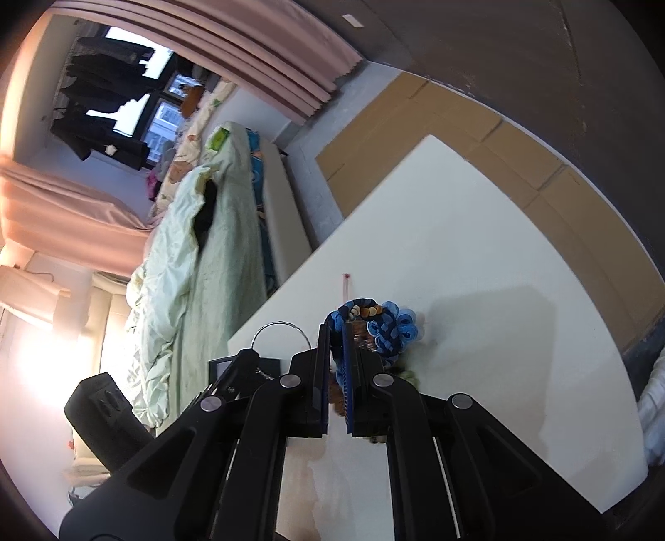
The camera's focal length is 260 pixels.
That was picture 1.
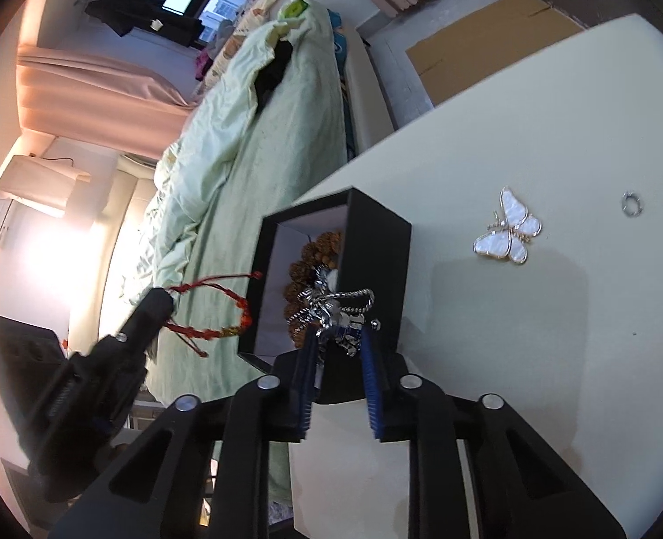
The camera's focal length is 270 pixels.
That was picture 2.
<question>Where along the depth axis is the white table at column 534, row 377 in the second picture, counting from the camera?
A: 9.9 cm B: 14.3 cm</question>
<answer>A: 9.9 cm</answer>
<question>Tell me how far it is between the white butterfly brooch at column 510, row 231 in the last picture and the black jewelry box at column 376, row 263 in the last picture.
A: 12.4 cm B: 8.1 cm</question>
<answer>B: 8.1 cm</answer>
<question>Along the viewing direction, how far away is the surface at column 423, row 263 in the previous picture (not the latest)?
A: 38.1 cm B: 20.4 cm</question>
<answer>B: 20.4 cm</answer>
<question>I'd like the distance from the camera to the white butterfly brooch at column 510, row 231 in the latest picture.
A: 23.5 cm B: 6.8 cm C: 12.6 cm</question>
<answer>C: 12.6 cm</answer>
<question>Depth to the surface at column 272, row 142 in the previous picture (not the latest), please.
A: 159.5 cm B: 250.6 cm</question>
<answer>A: 159.5 cm</answer>
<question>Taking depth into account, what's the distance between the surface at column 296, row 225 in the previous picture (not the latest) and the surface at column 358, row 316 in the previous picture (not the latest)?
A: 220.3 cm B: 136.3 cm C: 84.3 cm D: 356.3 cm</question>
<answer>C: 84.3 cm</answer>
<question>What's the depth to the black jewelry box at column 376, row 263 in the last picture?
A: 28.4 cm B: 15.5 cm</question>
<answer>B: 15.5 cm</answer>
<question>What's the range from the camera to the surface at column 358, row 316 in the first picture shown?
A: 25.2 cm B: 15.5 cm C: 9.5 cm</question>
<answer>B: 15.5 cm</answer>
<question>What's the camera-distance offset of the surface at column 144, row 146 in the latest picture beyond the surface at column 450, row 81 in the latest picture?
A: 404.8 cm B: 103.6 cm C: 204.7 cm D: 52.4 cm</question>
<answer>B: 103.6 cm</answer>
